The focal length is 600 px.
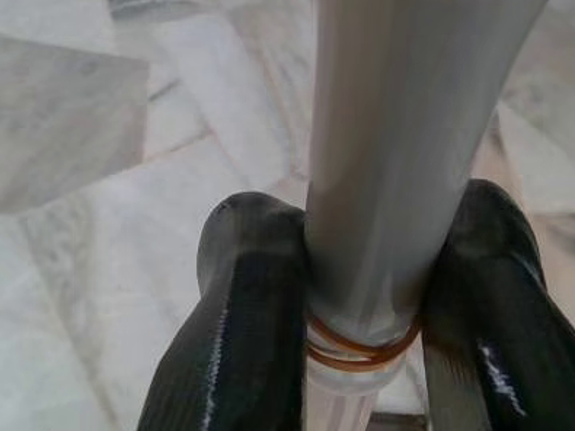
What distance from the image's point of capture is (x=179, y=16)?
105.7 centimetres

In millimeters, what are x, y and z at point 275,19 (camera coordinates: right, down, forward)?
(-20, -366, 1095)

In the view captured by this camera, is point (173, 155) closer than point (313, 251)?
No

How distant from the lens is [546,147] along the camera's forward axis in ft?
3.554

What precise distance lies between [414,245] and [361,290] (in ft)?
0.038

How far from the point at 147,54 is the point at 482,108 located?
1.011 metres

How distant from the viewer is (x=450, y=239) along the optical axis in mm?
83

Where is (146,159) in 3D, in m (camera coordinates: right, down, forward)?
(-0.217, -0.087, 0.924)

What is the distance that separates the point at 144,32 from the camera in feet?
3.367

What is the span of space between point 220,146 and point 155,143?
10.2cm

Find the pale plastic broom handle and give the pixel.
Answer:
(377,141)

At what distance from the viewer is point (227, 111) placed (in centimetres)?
98.7

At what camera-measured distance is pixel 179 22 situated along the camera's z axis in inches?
41.33

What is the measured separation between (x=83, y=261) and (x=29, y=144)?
207 mm

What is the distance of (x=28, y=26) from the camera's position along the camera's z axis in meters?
0.990

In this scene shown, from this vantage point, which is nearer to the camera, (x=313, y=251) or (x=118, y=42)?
(x=313, y=251)

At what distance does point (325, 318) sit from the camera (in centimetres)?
9.0
